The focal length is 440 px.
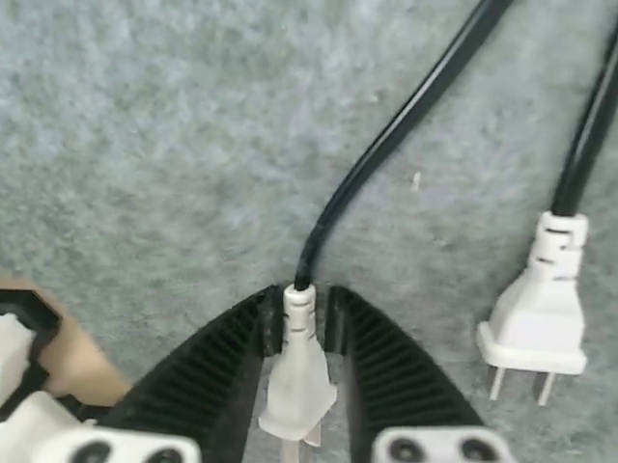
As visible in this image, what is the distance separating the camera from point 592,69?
9.4cm

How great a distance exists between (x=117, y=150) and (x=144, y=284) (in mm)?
43

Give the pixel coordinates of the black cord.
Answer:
(406, 126)

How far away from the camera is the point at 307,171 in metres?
0.113

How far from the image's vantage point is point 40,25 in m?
0.101

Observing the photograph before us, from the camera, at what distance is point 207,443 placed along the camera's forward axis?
78mm

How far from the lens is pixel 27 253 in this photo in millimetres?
136

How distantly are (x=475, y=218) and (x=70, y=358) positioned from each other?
0.501 ft

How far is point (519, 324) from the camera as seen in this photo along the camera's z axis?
0.364 ft

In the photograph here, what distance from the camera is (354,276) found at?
12.6 centimetres

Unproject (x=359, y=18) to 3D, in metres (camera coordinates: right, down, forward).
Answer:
(0.012, -0.045, 0.094)

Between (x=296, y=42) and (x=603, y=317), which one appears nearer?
(x=296, y=42)

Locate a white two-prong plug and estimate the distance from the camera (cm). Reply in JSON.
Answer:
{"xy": [296, 370], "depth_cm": 12.5}

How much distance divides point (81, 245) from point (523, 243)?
0.409ft

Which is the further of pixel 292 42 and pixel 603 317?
pixel 603 317

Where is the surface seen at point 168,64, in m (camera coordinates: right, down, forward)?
(-0.032, -0.038, 0.103)

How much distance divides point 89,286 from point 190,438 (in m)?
0.080

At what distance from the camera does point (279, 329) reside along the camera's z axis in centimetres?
12.1
